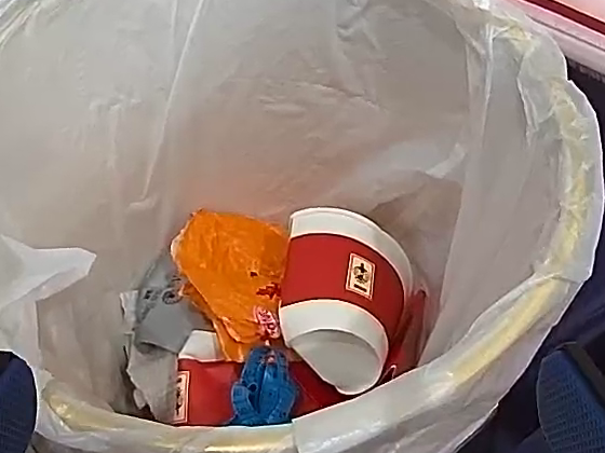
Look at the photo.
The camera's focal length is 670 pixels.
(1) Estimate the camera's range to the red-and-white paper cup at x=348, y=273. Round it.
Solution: The depth is 33 centimetres.
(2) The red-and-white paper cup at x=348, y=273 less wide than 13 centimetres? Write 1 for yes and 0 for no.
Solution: 1
